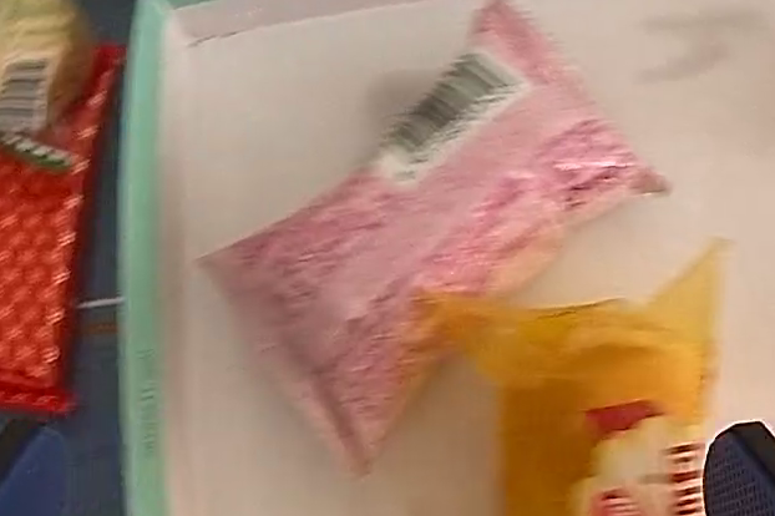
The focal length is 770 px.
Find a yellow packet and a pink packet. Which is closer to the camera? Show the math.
Yellow packet: at (604, 507), depth ≈ 12.6 cm
Pink packet: at (430, 215), depth ≈ 15.9 cm
Comparison: 12.6 < 15.9
Closer: yellow packet
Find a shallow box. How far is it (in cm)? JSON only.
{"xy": [152, 271], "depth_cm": 18.6}
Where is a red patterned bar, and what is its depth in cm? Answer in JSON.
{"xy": [13, 264], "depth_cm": 20.6}
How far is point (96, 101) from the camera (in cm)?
22.5
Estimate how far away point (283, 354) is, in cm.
17.0
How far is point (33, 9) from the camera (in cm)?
21.6
